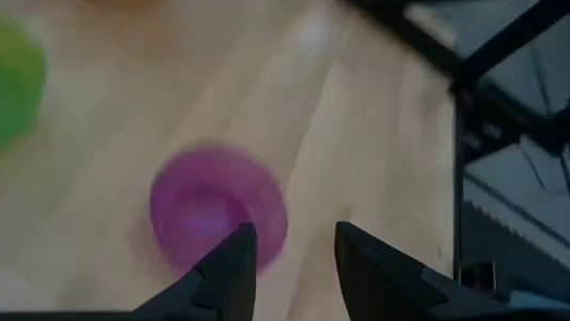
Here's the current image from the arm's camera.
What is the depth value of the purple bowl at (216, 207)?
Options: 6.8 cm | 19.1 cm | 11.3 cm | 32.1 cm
32.1 cm
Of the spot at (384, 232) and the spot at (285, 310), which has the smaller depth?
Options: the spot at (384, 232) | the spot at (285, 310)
the spot at (285, 310)
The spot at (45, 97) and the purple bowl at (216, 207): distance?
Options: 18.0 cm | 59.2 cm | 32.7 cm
18.0 cm
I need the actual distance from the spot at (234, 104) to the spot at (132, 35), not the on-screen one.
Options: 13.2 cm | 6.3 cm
13.2 cm
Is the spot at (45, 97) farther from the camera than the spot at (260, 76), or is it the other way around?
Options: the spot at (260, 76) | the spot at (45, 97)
the spot at (260, 76)
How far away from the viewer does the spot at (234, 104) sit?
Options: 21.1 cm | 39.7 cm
39.7 cm
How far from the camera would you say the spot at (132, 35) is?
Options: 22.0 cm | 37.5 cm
37.5 cm
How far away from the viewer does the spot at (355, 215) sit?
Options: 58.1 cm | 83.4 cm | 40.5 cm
40.5 cm
